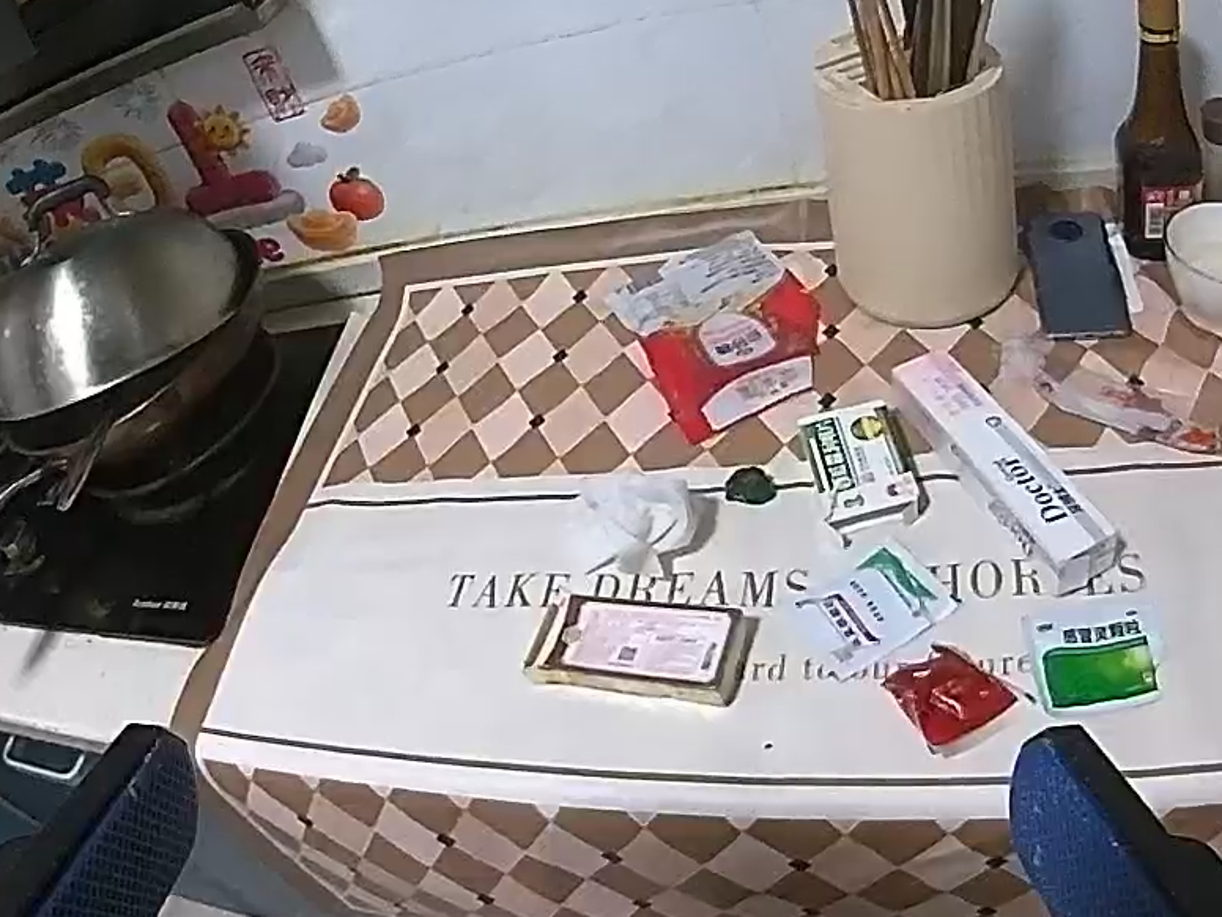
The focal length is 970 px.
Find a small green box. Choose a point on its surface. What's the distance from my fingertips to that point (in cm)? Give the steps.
Where the fingertips would meet: at (611, 722), depth ≈ 12.9 cm
Small green box: at (863, 464), depth ≈ 65.9 cm
Ahead = object depth − fingertip depth = 65.9 − 12.9 = 53.0 cm
Right of the fingertips ≈ 17.9 cm
Down from the fingertips ≈ -3.0 cm
Distance = √(ahead² + right² + down²) = √(53.0² + 17.9² + (-3.0)²) = 56.0 cm
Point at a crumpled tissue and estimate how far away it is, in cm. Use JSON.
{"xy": [643, 522], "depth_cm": 68.2}
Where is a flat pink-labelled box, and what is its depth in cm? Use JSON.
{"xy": [641, 648], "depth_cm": 60.9}
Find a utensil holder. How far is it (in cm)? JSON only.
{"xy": [918, 188], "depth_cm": 65.7}
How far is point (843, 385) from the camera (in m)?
0.722
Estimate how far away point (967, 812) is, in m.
0.475
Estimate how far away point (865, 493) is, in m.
0.642
